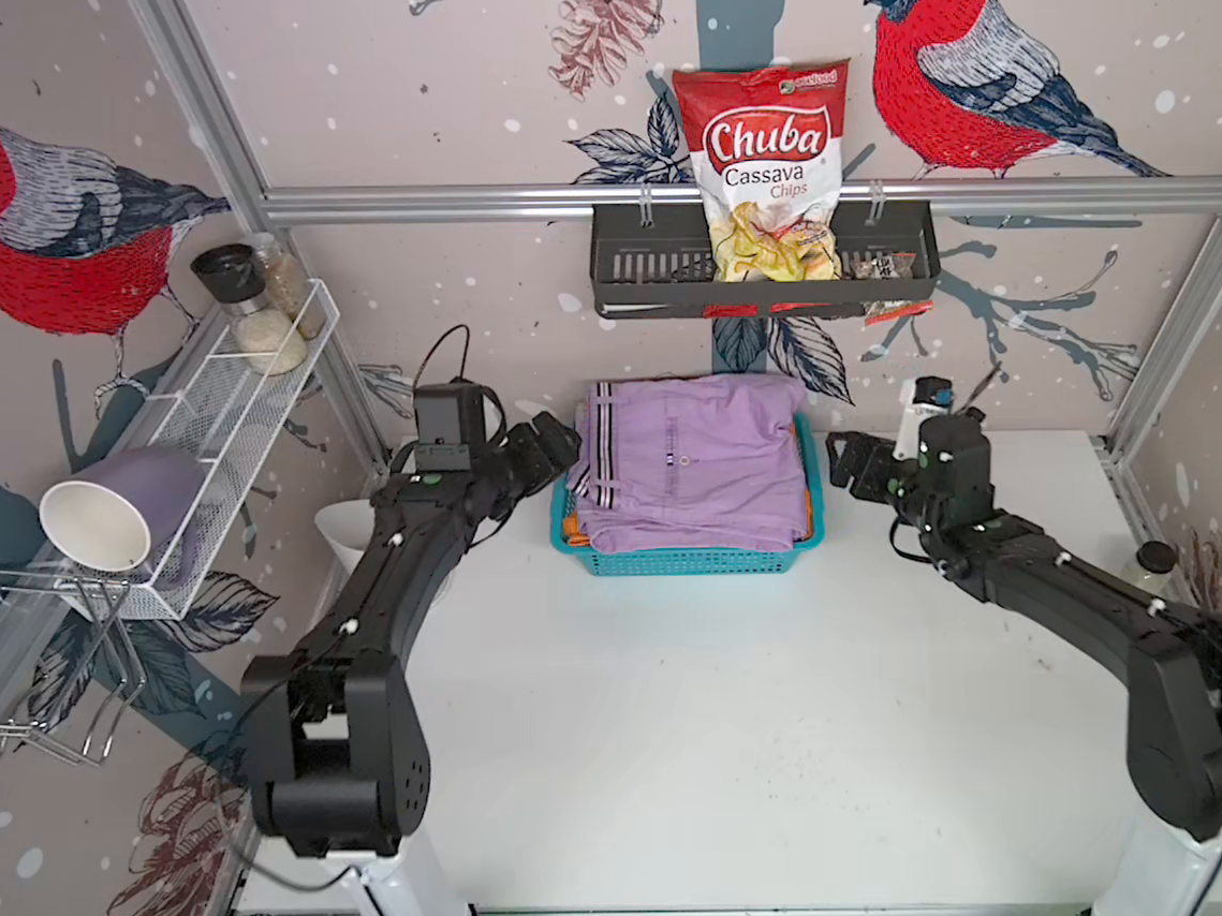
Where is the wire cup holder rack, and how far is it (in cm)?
(9, 660), 59.2 cm
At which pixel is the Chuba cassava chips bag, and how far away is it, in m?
(764, 136), 0.815 m
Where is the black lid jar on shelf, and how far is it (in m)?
(237, 272), 0.792 m
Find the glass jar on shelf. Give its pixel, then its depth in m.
(283, 275), 0.865 m
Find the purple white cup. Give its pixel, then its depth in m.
(122, 513), 0.617 m
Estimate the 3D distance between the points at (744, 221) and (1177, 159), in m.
0.539
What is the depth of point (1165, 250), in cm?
104.4
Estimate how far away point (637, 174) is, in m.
0.967
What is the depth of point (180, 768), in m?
0.833
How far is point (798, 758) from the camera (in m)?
0.909
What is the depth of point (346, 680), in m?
0.477
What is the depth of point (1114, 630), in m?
0.554
